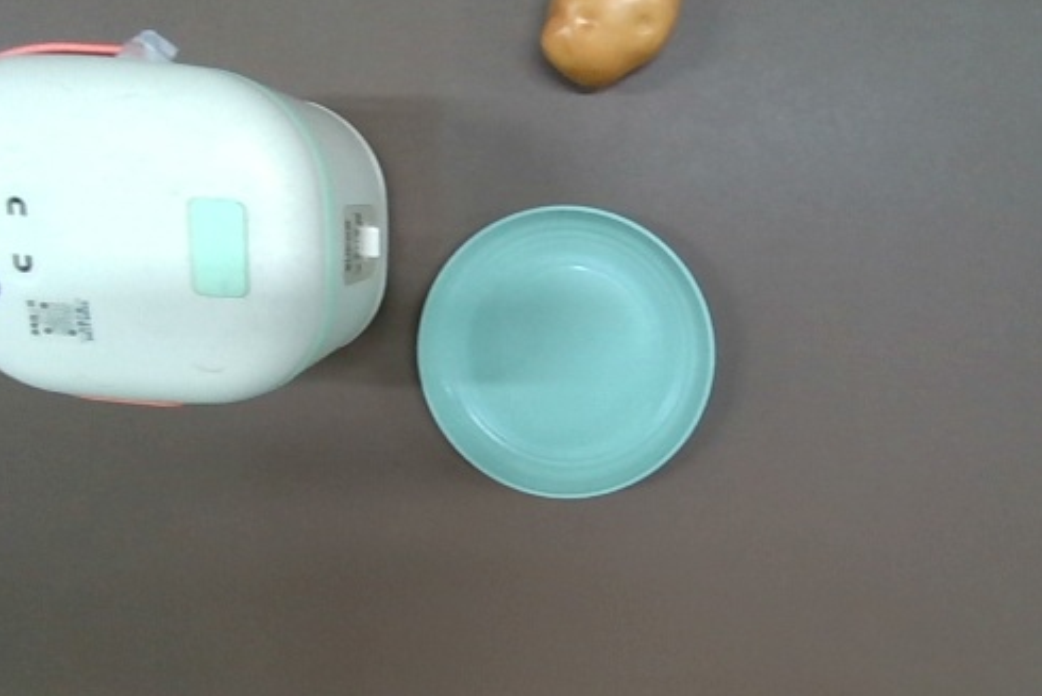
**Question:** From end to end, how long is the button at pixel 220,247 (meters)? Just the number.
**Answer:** 0.044

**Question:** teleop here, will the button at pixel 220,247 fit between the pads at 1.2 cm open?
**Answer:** no

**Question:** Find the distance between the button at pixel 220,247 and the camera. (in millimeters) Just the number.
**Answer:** 374

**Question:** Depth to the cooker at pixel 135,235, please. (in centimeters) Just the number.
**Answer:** 37.3

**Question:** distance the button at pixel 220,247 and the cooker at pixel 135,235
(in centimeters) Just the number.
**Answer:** 3.9

